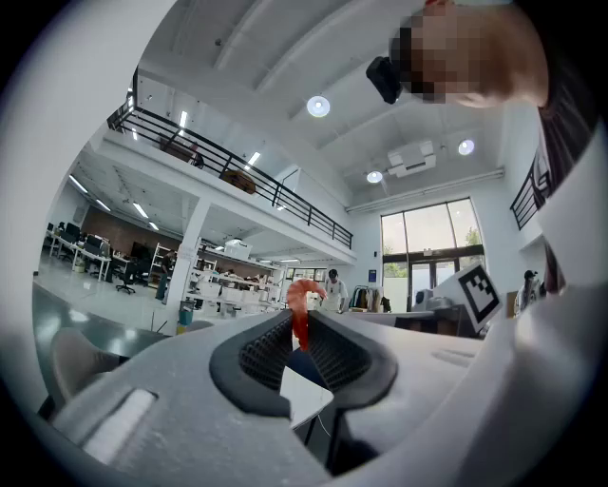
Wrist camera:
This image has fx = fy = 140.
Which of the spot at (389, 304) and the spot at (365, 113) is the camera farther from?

the spot at (389, 304)

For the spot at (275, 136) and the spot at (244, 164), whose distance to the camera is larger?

the spot at (275, 136)

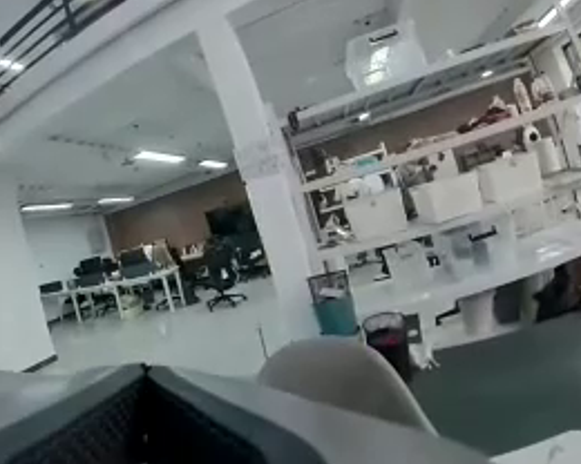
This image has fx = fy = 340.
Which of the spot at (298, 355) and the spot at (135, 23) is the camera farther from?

the spot at (135, 23)

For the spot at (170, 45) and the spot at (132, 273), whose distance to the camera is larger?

the spot at (132, 273)

